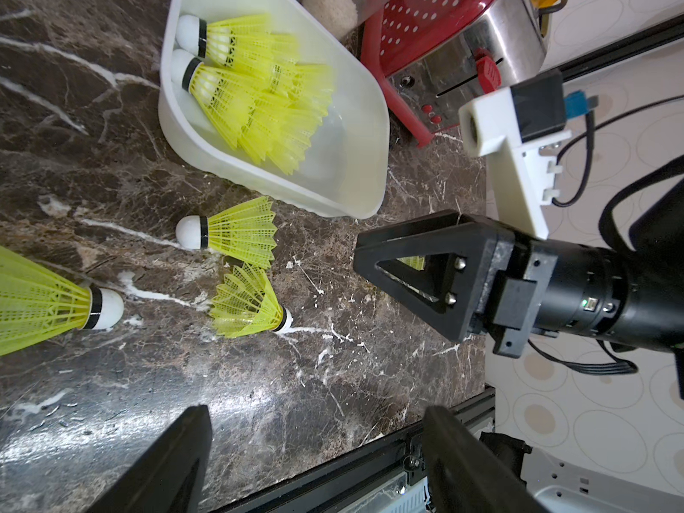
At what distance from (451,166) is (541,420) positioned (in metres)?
0.586

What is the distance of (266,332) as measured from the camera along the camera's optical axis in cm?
29.8

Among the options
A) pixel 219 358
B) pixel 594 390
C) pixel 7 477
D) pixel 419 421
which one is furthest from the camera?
pixel 594 390

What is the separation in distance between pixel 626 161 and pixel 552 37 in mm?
301

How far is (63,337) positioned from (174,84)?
203mm

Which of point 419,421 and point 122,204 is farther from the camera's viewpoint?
point 419,421

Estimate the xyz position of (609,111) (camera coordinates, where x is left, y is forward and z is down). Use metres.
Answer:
(-0.597, 0.707, -0.305)

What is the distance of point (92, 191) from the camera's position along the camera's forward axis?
0.638ft

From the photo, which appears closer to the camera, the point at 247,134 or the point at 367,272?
the point at 367,272

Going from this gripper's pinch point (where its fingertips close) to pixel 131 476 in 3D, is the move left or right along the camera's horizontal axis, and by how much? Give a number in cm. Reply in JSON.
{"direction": "left", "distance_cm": 3.8}

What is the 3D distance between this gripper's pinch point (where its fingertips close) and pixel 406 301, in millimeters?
111

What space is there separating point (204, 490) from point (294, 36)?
40.7 centimetres

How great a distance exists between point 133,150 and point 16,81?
71mm

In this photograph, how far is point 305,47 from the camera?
0.295m

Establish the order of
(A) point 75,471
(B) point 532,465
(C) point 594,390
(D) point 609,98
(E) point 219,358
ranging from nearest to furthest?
(A) point 75,471 < (E) point 219,358 < (B) point 532,465 < (C) point 594,390 < (D) point 609,98

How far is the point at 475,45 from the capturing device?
0.352 metres

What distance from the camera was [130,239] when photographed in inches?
8.33

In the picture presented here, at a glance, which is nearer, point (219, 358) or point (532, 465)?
point (219, 358)

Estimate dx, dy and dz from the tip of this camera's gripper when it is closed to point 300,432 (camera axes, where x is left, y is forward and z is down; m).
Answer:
(0.040, 0.232, 0.139)

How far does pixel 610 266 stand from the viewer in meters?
0.190

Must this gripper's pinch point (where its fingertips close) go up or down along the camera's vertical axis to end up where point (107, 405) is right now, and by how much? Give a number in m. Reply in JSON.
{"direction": "down", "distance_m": 0.053}

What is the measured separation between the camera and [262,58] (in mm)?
252

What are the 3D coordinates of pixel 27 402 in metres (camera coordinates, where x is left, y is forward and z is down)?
(0.204, 0.167, 0.088)

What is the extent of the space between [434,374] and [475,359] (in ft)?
0.653

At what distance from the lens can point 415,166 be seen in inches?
21.04

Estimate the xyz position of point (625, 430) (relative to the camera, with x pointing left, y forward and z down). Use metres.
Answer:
(-0.558, 0.627, 0.323)

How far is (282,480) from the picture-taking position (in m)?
0.309
